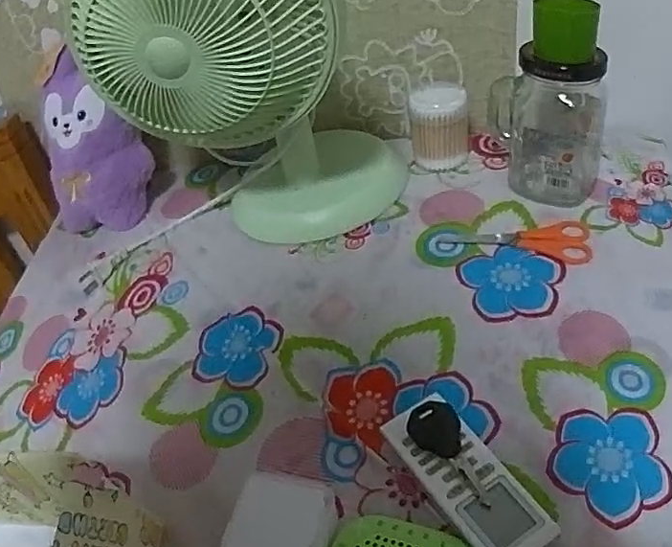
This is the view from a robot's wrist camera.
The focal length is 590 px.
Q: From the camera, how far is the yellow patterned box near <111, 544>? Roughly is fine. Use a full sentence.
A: The yellow patterned box near <111, 544> has a depth from the camera of 295 mm.
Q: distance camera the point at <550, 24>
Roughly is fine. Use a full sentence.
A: Measured from the camera, the point at <550, 24> is 408 mm away.
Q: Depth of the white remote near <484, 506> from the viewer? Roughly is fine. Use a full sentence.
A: The camera sees the white remote near <484, 506> at a depth of 299 mm.
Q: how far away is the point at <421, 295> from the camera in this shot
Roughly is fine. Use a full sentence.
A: Measured from the camera, the point at <421, 295> is 454 mm away.
